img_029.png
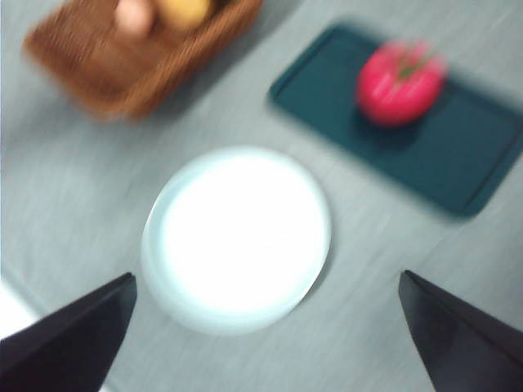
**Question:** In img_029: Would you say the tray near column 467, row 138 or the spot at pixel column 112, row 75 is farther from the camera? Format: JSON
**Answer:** {"result": "spot at pixel column 112, row 75"}

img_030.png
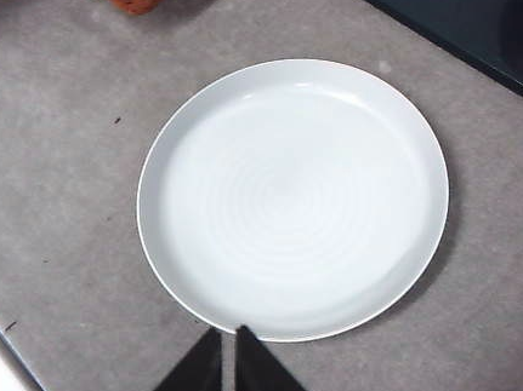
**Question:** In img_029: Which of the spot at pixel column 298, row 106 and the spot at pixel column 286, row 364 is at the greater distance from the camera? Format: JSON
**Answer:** {"result": "spot at pixel column 298, row 106"}

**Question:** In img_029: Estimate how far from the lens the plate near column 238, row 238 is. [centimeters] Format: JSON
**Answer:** {"result_cm": 38.1}

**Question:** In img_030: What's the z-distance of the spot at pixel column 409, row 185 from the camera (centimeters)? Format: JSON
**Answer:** {"result_cm": 33.3}

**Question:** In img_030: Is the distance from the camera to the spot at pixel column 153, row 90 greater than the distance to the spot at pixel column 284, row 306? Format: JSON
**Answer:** {"result": true}

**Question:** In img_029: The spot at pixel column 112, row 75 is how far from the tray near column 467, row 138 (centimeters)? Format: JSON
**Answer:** {"result_cm": 43.0}

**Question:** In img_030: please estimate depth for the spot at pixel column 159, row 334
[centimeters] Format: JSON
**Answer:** {"result_cm": 32.2}

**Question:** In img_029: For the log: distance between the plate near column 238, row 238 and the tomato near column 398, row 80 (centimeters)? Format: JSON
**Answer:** {"result_cm": 22.4}

